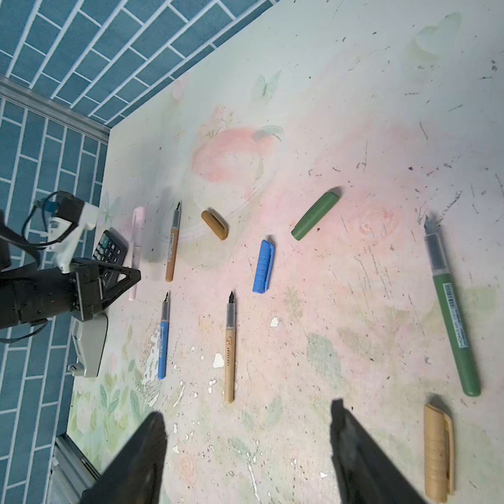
Question: Held up as a printed transparency and seen from its printed side, which side of the green cap @ (314,215) would the green pen @ (452,311) be on, left or right?
Answer: Right

Question: If the photo were rotated a quarter turn clockwise, would the green pen @ (452,311) end up nearer the bottom or top?
Answer: Bottom

Question: If the green cap @ (314,215) were moved to the opposite side of the gripper, would it then be to the left of the gripper from the camera's view?
Answer: Yes

